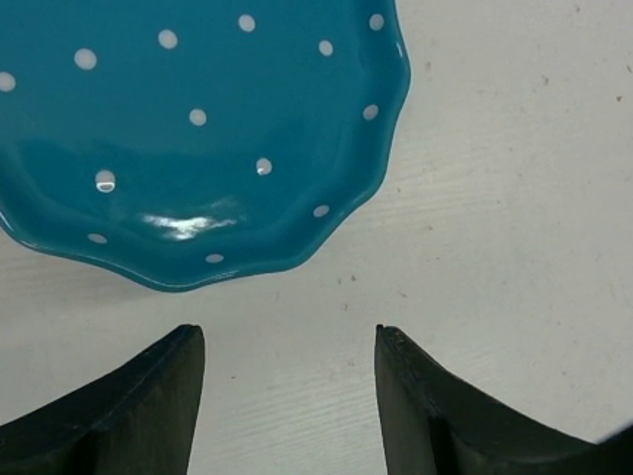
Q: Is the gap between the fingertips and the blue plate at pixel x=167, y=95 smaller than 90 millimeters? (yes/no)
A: no
